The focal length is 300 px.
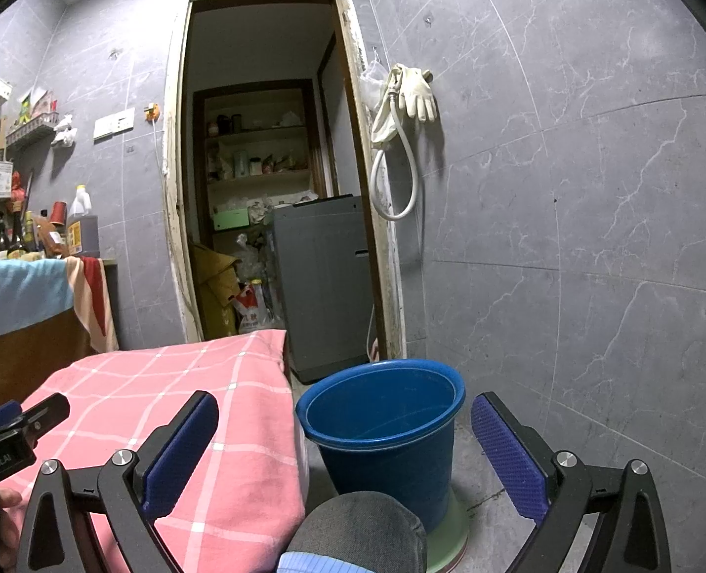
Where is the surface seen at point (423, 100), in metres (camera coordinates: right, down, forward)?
(0.215, -0.560, 0.769)

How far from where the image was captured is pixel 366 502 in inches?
7.72

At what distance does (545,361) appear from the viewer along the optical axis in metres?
0.584

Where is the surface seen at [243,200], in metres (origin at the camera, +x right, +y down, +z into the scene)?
(-0.807, -0.655, 2.103)

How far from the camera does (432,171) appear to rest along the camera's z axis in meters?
0.927

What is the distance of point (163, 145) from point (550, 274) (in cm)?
118.0

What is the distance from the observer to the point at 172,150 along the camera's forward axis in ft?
2.694

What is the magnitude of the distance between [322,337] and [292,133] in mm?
1663

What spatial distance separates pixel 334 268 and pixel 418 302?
18.26 inches

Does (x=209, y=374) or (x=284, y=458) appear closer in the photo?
(x=284, y=458)

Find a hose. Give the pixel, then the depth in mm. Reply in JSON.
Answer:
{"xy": [414, 173], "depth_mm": 938}

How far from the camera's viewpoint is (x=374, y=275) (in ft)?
3.878

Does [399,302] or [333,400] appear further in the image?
[399,302]

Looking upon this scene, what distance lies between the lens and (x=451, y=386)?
0.457 metres

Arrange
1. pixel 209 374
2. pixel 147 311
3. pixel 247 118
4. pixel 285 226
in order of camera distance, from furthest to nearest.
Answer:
pixel 247 118, pixel 285 226, pixel 147 311, pixel 209 374

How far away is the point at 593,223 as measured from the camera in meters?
0.426

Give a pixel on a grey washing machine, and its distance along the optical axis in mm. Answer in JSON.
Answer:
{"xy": [324, 283], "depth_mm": 1399}

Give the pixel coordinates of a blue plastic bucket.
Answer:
(384, 431)

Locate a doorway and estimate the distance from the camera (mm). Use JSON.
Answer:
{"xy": [265, 174], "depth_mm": 2115}

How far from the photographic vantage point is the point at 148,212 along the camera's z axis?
2.666 feet

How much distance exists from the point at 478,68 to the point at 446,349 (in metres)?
0.896
